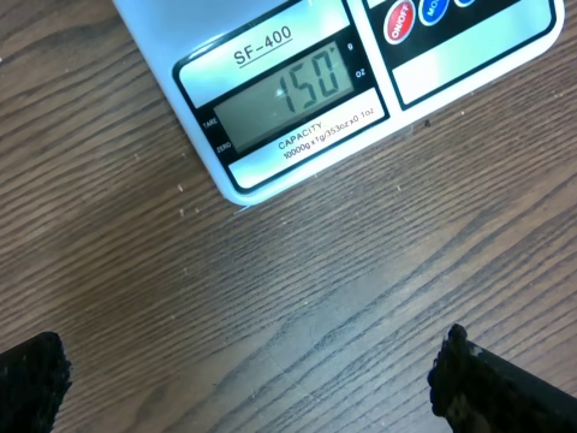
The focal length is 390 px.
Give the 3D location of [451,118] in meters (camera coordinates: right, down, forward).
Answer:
(0.072, -0.044, 0.179)

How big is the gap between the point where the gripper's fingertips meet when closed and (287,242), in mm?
89

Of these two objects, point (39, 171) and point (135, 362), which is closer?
point (39, 171)

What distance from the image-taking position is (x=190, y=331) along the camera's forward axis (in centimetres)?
18.4

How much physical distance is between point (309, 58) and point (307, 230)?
0.074 meters

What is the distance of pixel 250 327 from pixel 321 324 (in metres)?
0.035

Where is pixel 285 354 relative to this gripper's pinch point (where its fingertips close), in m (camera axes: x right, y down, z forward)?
(0.007, 0.034, 0.099)

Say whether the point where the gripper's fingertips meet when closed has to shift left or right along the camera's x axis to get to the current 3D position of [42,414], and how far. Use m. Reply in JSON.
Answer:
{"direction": "left", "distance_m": 0.046}

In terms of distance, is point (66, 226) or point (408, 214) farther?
point (408, 214)

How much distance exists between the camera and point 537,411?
2.68 inches

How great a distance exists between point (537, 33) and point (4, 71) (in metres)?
0.213

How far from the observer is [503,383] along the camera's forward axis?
0.077 meters

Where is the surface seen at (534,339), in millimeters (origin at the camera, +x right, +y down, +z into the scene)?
(128, 64, 212)

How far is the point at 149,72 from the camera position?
156 millimetres

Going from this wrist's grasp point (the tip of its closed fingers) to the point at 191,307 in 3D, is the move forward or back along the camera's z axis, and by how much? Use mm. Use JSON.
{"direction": "forward", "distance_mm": 87}

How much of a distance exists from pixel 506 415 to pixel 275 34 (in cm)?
13.1

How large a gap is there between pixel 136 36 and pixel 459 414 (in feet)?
0.494

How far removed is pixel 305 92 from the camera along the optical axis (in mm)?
149

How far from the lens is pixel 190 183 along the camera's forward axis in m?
0.169

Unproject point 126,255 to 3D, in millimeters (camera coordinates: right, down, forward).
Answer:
(-73, 18, 172)

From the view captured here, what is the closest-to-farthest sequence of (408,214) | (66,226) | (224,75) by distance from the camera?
(224,75) → (66,226) → (408,214)

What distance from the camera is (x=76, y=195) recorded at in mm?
163

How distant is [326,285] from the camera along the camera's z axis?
18.9 centimetres

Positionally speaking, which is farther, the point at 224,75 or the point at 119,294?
the point at 119,294

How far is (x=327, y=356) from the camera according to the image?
19.8 cm

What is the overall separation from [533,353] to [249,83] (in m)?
0.200

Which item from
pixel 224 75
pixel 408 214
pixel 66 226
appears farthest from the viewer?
pixel 408 214
